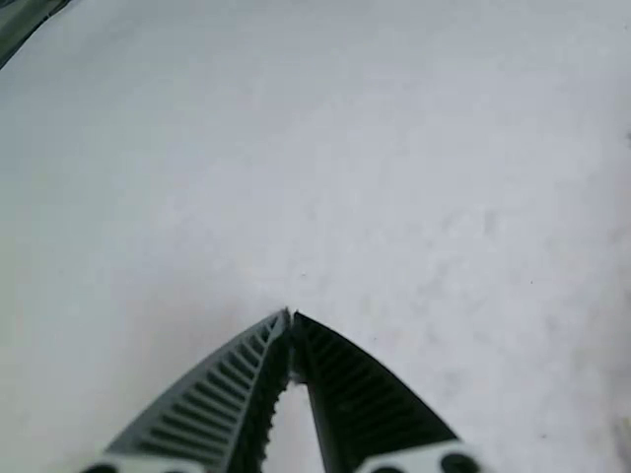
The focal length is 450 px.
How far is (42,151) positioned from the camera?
0.905 ft

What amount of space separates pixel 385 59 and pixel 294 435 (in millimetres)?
204

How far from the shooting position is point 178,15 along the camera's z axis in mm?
316

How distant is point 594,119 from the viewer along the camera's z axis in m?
0.217

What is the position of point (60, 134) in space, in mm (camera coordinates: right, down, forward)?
(-152, -60, 280)

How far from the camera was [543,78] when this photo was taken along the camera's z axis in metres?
0.234

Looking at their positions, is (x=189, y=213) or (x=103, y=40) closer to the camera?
(x=189, y=213)

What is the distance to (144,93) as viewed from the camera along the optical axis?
28.5 centimetres

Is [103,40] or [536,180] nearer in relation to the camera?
[536,180]

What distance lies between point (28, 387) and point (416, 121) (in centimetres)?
22.6

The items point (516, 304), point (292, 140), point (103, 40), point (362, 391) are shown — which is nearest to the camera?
point (362, 391)

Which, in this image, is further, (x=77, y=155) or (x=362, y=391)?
(x=77, y=155)

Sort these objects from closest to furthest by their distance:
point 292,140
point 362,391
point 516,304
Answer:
point 362,391
point 516,304
point 292,140

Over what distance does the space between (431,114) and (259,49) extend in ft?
0.389

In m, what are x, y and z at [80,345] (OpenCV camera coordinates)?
(-0.104, 0.053, 0.208)

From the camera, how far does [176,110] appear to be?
271 mm

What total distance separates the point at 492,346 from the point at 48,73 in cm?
32.6

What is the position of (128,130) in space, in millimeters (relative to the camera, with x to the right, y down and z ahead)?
(-106, -60, 271)

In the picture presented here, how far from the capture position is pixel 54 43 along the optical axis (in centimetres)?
33.3

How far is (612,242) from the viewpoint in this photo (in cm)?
18.8

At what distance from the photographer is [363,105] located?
0.808 ft

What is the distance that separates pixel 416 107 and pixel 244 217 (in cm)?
10.8

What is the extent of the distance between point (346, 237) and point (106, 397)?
12.6cm
